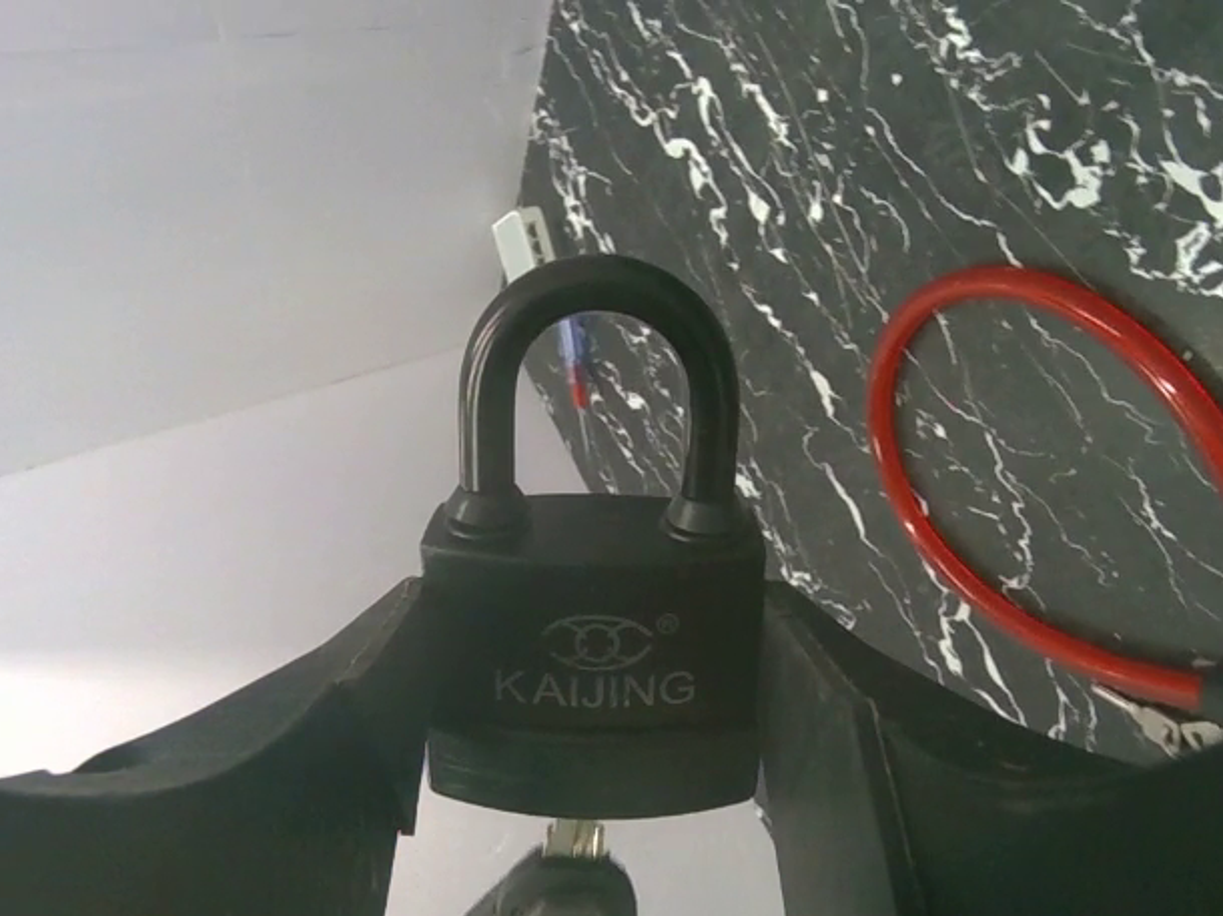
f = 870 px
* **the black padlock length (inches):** 3.5
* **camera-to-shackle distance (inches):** 4.7
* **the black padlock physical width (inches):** 2.0
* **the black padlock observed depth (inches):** 5.2
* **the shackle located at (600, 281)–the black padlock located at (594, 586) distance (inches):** 1.8
